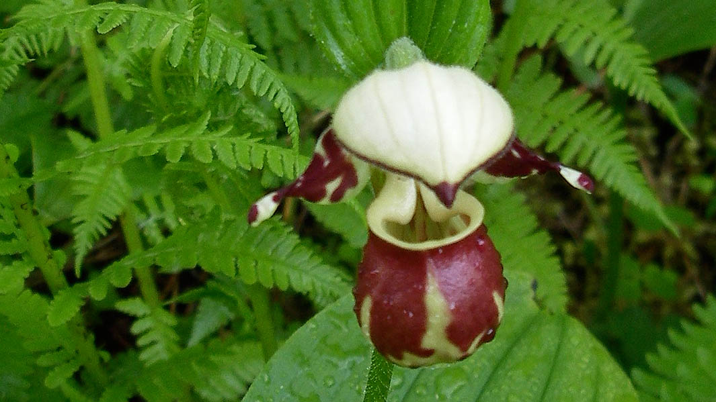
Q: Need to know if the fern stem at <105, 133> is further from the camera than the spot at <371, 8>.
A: yes
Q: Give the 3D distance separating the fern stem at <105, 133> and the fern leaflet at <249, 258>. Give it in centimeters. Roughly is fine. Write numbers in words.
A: four centimetres
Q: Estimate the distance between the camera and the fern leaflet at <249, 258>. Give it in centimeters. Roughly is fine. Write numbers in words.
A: twenty-three centimetres
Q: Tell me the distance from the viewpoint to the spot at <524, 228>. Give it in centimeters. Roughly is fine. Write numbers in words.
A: thirty centimetres
